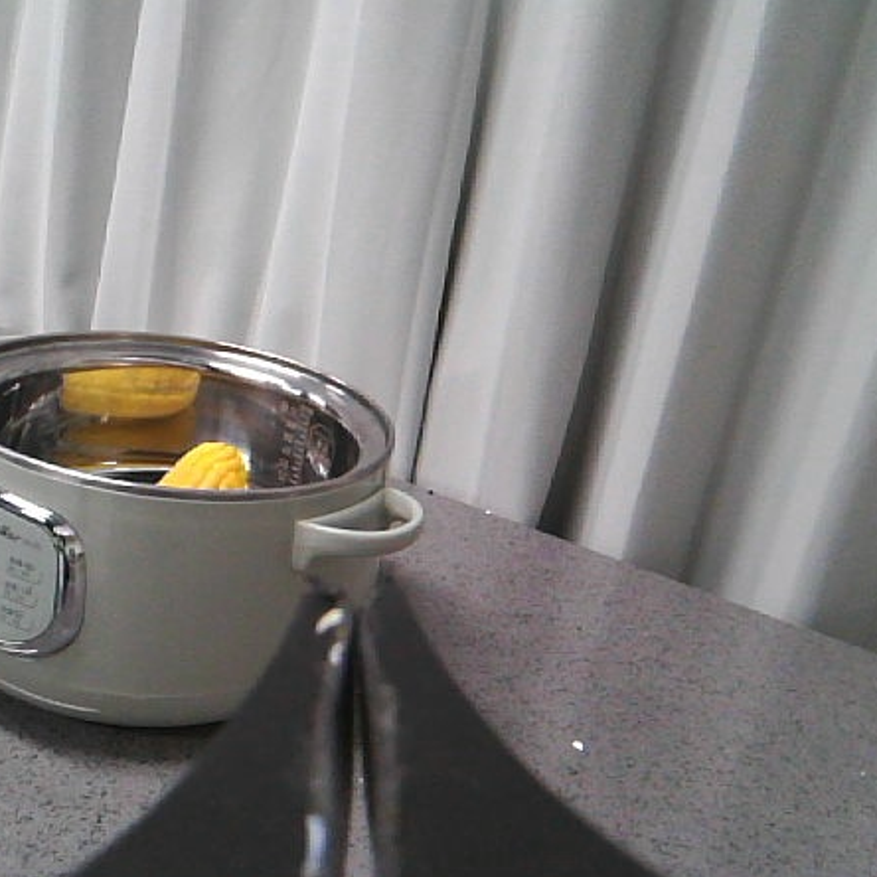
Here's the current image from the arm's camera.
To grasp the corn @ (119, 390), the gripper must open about 1.3 inches.
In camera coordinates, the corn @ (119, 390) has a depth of 24.2 inches.
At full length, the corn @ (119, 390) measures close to 3.3 inches.
